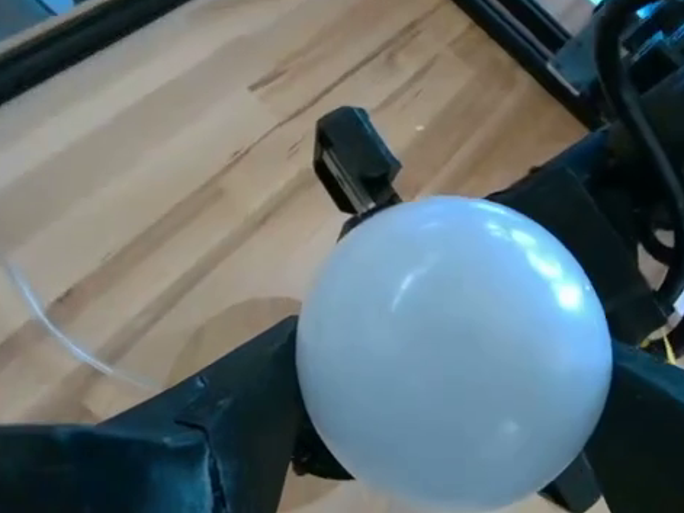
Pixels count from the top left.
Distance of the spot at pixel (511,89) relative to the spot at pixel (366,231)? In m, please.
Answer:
About 0.509m.
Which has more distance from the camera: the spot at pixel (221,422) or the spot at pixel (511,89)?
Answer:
That would be the spot at pixel (511,89).
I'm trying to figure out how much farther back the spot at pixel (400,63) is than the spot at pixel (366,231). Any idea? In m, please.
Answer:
Estimated 0.400m.
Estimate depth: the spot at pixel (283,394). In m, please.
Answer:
0.089m from the camera.
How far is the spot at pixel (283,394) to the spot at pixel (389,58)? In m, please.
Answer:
They're about 0.459m apart.
